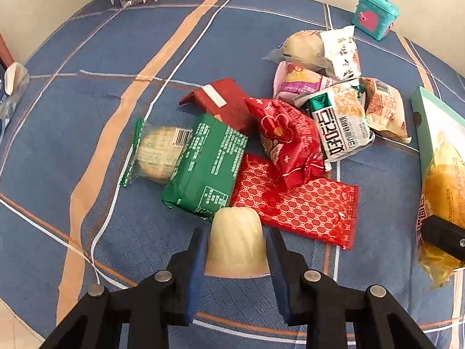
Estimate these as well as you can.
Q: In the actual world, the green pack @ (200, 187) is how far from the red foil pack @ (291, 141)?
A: ~73 mm
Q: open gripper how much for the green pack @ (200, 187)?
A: ~44 mm
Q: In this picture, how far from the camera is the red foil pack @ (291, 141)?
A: ~158 mm
